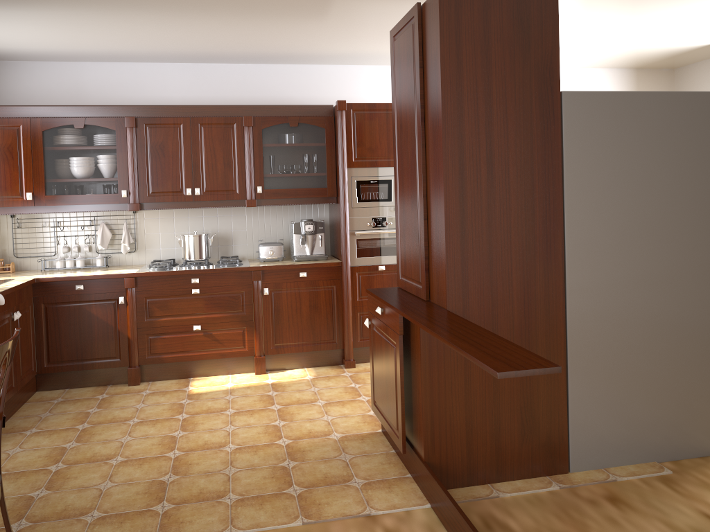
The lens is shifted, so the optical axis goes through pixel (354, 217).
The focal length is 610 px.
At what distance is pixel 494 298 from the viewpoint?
2.72 m

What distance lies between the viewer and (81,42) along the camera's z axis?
14.0 feet

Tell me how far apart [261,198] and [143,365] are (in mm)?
1494

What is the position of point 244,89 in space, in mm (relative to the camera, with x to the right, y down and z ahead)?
(-922, -1063, 5111)

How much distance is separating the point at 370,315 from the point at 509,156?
1166 millimetres

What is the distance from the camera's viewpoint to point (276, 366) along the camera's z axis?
4.66 meters

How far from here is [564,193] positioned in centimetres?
278

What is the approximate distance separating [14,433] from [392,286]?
269cm

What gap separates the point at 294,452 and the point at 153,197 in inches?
89.6

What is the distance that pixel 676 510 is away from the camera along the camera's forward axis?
2479 mm

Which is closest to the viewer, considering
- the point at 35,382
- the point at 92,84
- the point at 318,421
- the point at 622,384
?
the point at 622,384

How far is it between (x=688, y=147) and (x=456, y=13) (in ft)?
4.24

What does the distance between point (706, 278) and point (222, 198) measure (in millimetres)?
3218

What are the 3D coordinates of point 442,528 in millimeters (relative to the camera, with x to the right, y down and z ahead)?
(342, 1223, 2407)

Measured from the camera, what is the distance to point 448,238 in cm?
267

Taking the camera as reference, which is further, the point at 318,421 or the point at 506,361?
the point at 318,421

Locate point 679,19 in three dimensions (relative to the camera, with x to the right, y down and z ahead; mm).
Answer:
(2213, -1348, 4185)

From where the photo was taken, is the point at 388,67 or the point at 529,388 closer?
the point at 529,388

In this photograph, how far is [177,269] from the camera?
14.7 ft

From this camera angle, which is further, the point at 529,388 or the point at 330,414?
the point at 330,414

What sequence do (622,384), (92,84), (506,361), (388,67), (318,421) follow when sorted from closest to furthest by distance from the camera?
1. (506,361)
2. (622,384)
3. (318,421)
4. (92,84)
5. (388,67)

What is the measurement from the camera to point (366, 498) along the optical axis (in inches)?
104

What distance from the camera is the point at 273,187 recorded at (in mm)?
4723
